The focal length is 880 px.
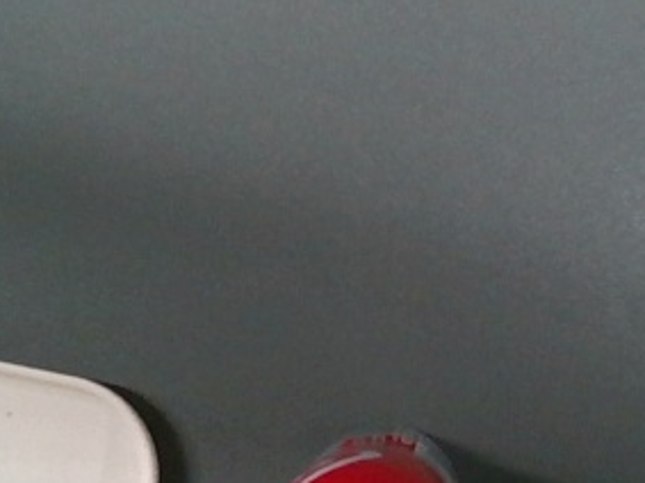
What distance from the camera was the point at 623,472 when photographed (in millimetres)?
286

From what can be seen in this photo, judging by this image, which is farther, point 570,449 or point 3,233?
point 3,233

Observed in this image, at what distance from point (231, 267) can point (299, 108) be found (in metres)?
0.061

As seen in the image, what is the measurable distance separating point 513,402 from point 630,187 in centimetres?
8.3

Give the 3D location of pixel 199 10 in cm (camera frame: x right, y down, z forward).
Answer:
(-4.3, -8.1, 32.2)

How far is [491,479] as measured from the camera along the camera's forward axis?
291 mm

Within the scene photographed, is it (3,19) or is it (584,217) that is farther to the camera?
(3,19)

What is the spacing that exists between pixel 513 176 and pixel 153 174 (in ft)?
0.413

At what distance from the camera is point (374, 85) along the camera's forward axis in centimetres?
31.2

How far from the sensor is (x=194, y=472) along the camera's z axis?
30.4 cm

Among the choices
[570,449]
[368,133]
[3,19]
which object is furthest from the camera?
[3,19]

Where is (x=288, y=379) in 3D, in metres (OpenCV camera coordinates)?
(-0.012, 0.048, 0.304)

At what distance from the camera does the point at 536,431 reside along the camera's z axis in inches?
11.47

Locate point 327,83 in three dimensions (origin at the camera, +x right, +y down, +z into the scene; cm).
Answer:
(0.2, -5.5, 31.4)

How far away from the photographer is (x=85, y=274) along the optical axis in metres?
0.317

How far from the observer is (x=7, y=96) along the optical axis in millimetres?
327

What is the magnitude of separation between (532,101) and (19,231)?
186mm

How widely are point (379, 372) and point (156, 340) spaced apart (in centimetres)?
7.9

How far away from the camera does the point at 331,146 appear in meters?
0.311

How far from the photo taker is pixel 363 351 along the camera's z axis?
0.990ft

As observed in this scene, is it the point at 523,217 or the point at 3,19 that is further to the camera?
the point at 3,19

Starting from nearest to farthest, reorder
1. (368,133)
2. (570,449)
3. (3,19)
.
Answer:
1. (570,449)
2. (368,133)
3. (3,19)
